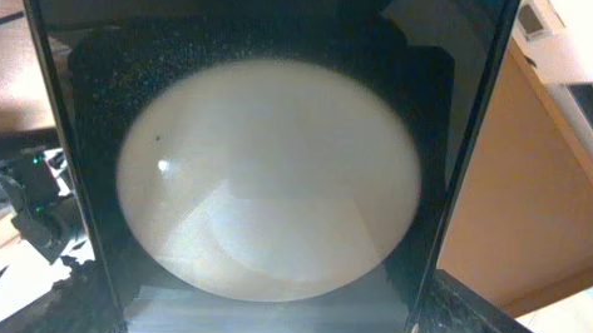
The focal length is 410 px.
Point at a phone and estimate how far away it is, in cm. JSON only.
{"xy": [271, 50], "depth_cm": 6.5}
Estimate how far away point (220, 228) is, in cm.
8.0
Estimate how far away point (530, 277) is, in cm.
91.4
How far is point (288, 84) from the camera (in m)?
0.067
